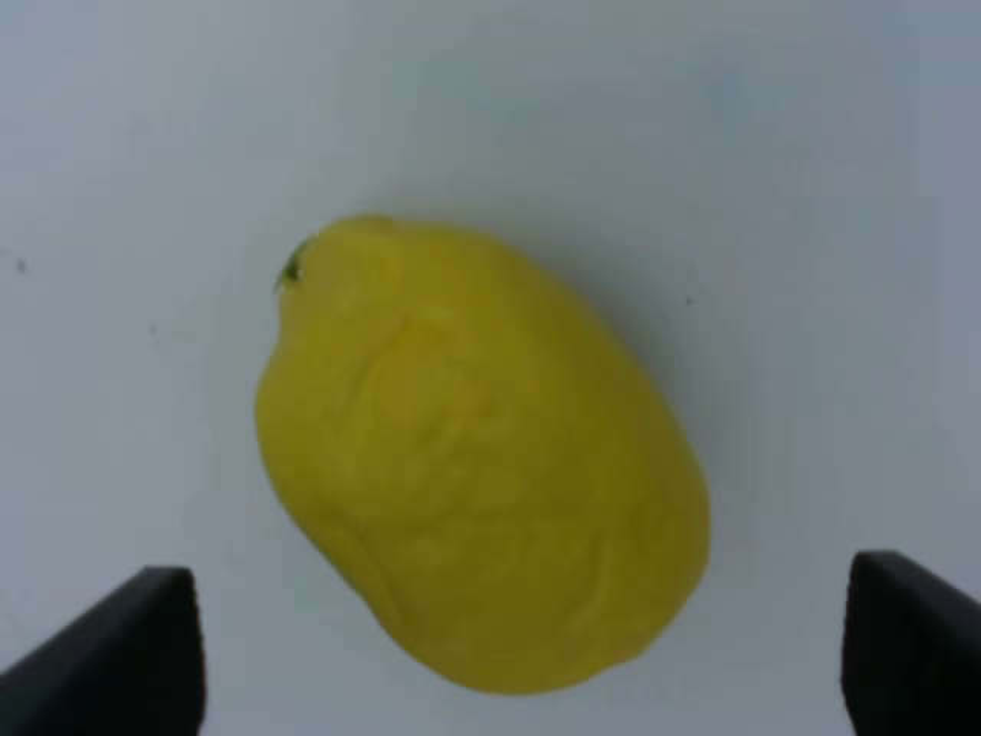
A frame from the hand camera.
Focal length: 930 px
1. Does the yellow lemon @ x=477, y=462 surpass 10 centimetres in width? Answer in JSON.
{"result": false}
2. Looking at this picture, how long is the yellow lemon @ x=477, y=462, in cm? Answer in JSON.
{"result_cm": 9.4}
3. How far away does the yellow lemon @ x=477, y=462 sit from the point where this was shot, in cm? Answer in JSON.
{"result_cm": 14.4}
